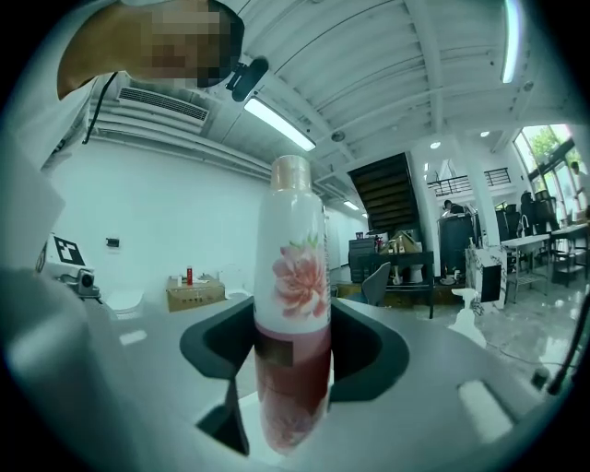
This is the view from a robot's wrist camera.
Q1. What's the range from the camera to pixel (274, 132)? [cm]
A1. Its depth is about 200.6 cm.

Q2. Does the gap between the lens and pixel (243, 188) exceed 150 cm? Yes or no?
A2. Yes.

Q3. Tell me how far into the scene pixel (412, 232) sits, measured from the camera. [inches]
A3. I'd say 99.4 in.

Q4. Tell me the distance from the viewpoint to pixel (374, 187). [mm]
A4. 3078 mm from the camera.

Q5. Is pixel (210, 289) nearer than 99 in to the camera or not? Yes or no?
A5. Yes.

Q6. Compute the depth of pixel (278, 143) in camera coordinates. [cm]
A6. Pixel (278, 143) sits about 228.3 cm away.

